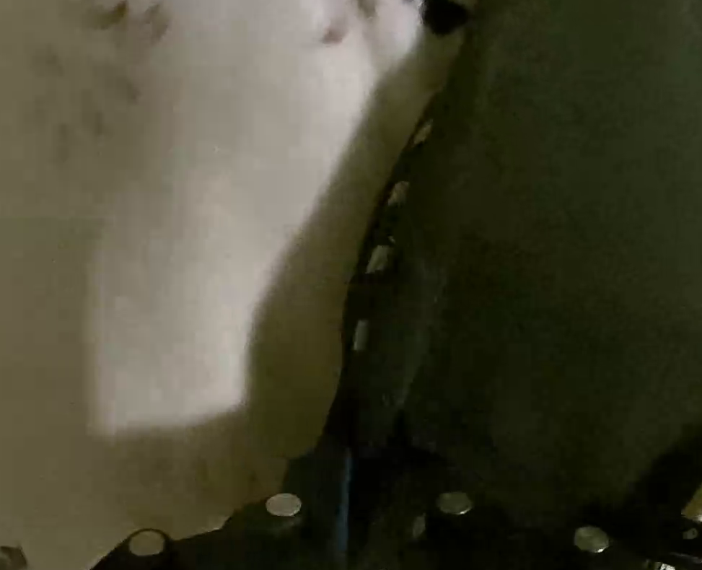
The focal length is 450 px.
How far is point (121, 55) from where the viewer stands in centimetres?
11.1

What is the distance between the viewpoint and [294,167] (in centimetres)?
12.1

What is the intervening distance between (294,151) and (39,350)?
0.10 meters

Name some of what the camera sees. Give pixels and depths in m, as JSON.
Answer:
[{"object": "floral bedsheet", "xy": [84, 187], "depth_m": 0.109}, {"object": "dark olive garment", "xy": [588, 215], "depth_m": 0.130}]

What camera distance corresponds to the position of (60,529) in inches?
4.05

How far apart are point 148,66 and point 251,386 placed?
0.329 feet

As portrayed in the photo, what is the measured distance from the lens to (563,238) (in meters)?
0.13

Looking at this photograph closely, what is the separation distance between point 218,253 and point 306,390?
0.149 ft

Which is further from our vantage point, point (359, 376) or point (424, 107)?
point (424, 107)

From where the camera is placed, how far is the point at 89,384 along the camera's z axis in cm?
10.8

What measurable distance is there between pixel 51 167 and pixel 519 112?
146 millimetres

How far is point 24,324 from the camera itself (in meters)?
0.10

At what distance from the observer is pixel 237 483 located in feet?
0.38

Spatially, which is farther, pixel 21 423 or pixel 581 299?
pixel 581 299

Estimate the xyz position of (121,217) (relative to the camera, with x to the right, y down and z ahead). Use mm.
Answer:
(-63, -19, 110)

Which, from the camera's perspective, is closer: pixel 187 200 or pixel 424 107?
pixel 187 200

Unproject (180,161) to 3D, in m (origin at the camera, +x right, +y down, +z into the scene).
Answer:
(-0.047, -0.034, 0.113)

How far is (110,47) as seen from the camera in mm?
110
